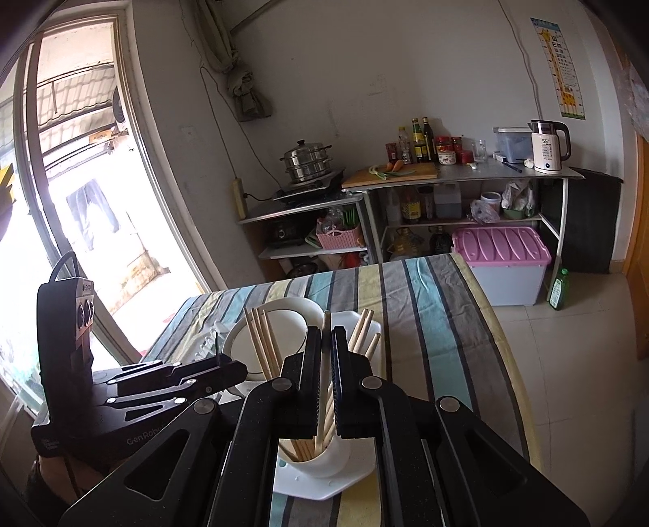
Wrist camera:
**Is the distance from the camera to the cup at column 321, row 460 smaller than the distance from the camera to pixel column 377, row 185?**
Yes

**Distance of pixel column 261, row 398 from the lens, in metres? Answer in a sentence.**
Measured from the camera, pixel column 261, row 398 is 0.071 m away.

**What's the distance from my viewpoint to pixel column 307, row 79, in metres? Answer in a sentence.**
Pixel column 307, row 79 has a depth from the camera of 1.195 m.

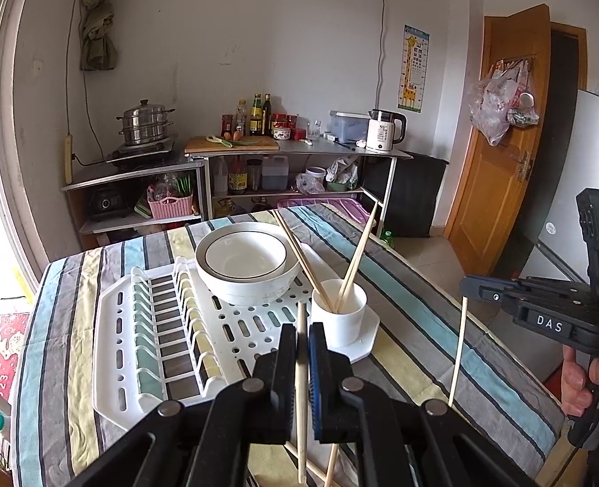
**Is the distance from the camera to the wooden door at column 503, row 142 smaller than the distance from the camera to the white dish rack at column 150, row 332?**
No

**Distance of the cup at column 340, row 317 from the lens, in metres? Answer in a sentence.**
Measured from the camera, the cup at column 340, row 317 is 0.297 m away.

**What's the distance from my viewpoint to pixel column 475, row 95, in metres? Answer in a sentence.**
Pixel column 475, row 95 has a depth from the camera of 1.251 m.

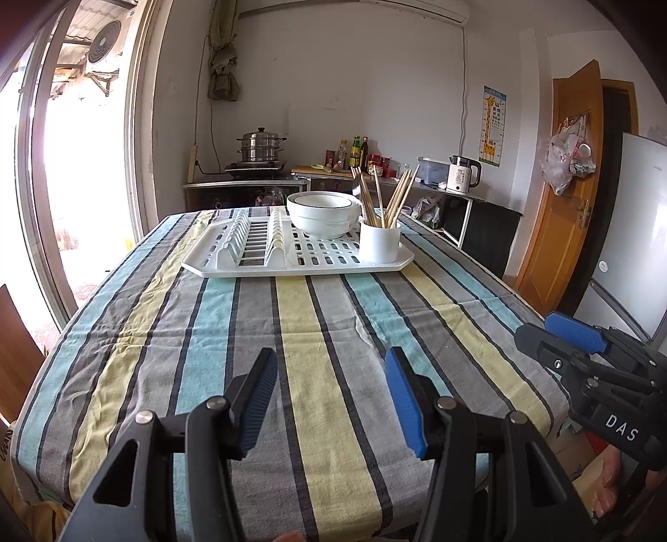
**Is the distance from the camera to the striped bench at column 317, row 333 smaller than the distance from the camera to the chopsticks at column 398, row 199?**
Yes

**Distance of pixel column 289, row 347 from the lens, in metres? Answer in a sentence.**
Measured from the camera, pixel column 289, row 347 is 0.252 m away.

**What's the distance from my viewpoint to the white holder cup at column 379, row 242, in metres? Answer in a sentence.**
The white holder cup at column 379, row 242 has a depth from the camera of 0.396 m.

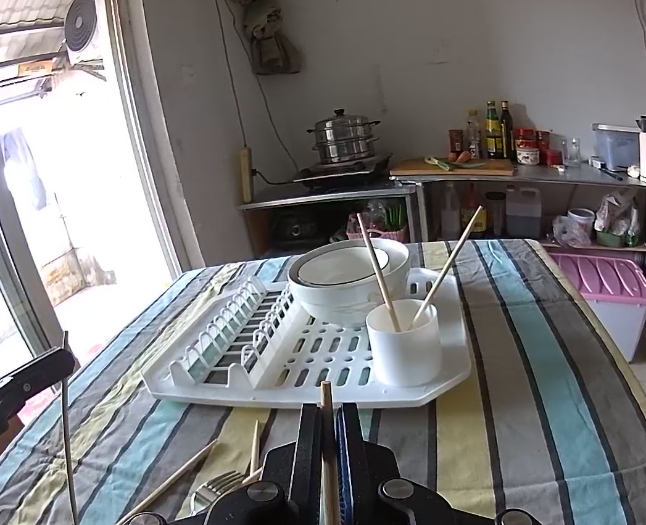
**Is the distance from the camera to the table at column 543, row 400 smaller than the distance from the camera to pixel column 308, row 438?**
No

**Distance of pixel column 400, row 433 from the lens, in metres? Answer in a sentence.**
Measured from the camera, pixel column 400, row 433 is 0.296 m away.

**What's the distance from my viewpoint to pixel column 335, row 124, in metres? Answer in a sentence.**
Pixel column 335, row 124 has a depth from the camera of 1.461 m.

